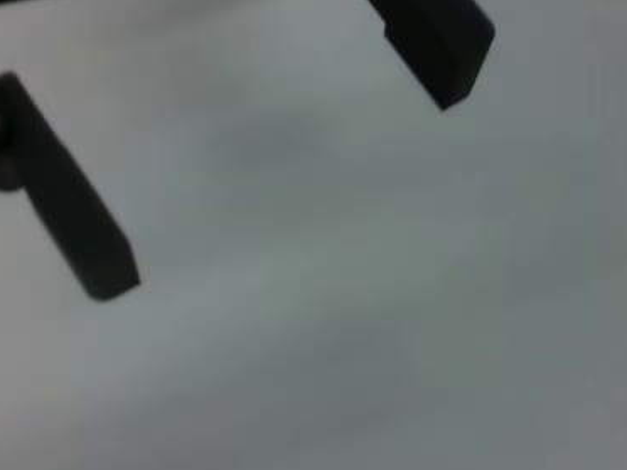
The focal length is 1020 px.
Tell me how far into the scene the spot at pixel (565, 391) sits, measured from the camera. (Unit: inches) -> 9.9 inches
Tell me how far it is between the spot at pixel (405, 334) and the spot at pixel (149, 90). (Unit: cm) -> 11.8 centimeters
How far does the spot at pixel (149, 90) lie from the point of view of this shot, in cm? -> 32.6 centimeters
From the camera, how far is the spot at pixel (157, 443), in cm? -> 26.9 centimeters
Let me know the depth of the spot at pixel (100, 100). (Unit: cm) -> 32.8 centimeters
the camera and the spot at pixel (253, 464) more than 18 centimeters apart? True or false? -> true
